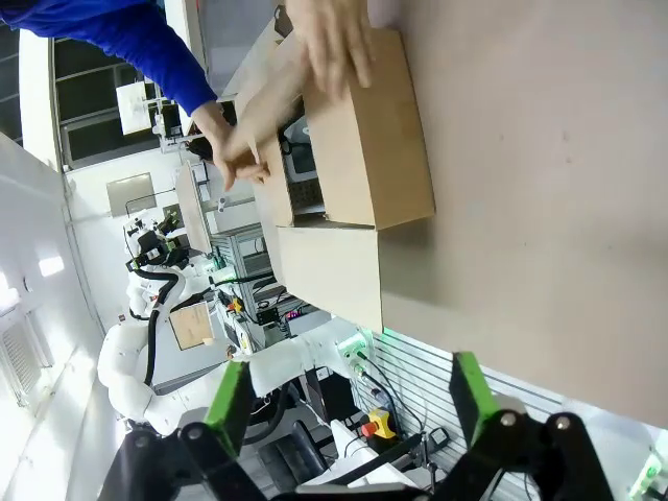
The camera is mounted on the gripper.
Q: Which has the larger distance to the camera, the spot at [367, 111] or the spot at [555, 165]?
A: spot at [367, 111]
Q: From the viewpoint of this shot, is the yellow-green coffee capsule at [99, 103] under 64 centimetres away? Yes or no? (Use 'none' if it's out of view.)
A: none
